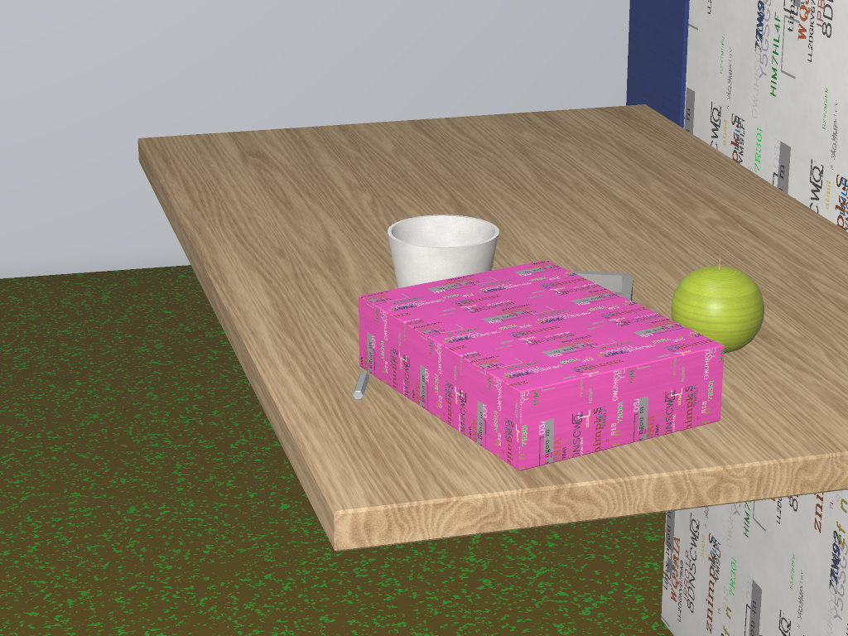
From where the picture was taken, the box at (540, 362) is about 1.38 m away.
Measured from the camera, the closer of point (570, 391) and point (840, 89) is point (570, 391).
Seen from the camera, point (607, 390) lies at a depth of 1.37 m.
From the viewpoint of this photo, point (743, 305) is 1.52 m away.
As the crow flies, the box at (540, 362) to point (570, 391) is 0.04 m.
The camera is separated from point (631, 434) by 1.39 m.
